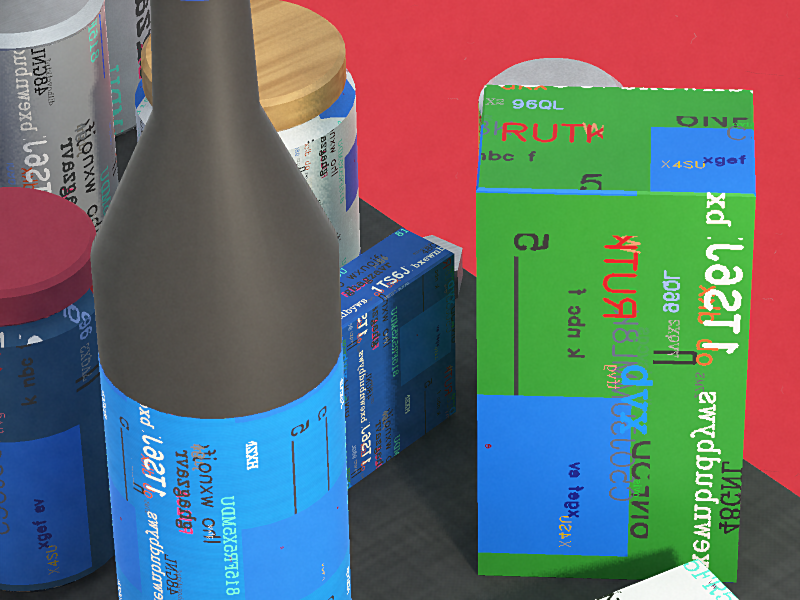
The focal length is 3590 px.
> What's the distance from my viewpoint to the box located at 612,328? Report lengths in meters. Use a full sentence.
Along the camera's viewing axis, the box located at 612,328 is 1.19 m out.
> Which is farther from the spot the photo was taken from, the spot at pixel 191,593 or the spot at pixel 726,1? Use a full sentence.
As for the spot at pixel 191,593 and the spot at pixel 726,1, the farther away is the spot at pixel 726,1.
> What's the distance from my viewpoint to the spot at pixel 465,286? Report lengths in meters. Use a full sentence.
Seen from the camera, the spot at pixel 465,286 lies at a depth of 1.40 m.
> How much distance separates the camera from the spot at pixel 372,193? Report lengths in meters. Use a full sentence.
The camera is separated from the spot at pixel 372,193 by 3.00 m.
